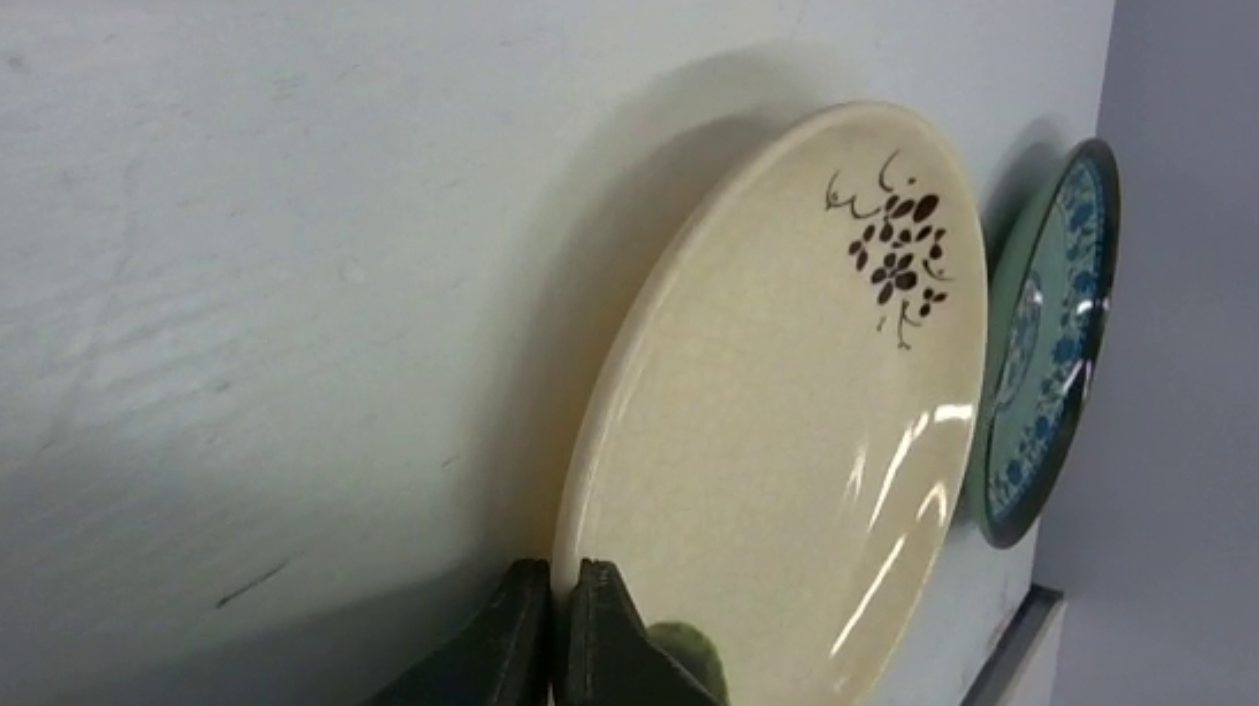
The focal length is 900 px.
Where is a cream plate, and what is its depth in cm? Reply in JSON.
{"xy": [769, 454], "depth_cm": 19.5}
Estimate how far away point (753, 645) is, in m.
0.213
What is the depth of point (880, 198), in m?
0.186
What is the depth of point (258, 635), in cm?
10.1
